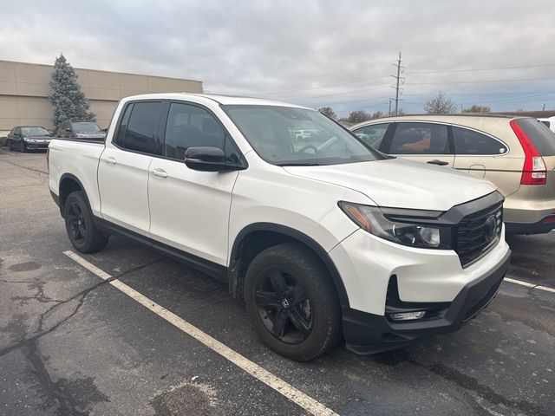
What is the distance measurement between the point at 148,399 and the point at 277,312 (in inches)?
39.3

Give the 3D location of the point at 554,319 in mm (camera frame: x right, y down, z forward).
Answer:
(2459, 989, 3760)

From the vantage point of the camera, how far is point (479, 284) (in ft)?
8.68

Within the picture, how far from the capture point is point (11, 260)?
17.1 feet

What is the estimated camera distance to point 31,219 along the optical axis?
23.9 ft

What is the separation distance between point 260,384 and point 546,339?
237 centimetres

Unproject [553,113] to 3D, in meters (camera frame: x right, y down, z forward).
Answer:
(24.56, -8.44, 37.66)

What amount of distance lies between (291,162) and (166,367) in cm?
172

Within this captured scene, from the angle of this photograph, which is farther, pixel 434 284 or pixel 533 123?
pixel 533 123

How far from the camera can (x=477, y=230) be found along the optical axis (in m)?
2.79

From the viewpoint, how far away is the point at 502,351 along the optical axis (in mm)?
3221

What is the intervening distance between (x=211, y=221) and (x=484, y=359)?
2295 mm

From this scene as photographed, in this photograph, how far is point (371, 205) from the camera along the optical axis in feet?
8.26

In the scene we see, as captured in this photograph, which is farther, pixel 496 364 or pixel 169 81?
pixel 169 81

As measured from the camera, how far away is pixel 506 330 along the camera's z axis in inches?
140

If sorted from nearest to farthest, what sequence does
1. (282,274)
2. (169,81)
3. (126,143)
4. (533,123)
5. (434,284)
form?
(434,284) < (282,274) < (126,143) < (533,123) < (169,81)

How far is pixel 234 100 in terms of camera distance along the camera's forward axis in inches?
152

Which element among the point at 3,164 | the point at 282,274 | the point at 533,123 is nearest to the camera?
the point at 282,274

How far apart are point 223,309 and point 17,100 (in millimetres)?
33756

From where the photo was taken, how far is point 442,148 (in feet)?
18.7

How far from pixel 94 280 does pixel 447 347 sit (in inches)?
138

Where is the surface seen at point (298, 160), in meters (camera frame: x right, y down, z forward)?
(0.16, -0.37, 3.28)
